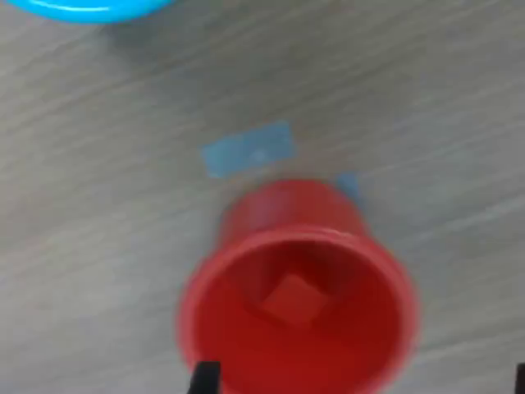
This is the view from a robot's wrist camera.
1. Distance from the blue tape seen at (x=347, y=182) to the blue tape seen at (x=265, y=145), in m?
0.046 m
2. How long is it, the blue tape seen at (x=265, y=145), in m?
0.045 m
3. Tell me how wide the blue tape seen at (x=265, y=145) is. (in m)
0.017 m
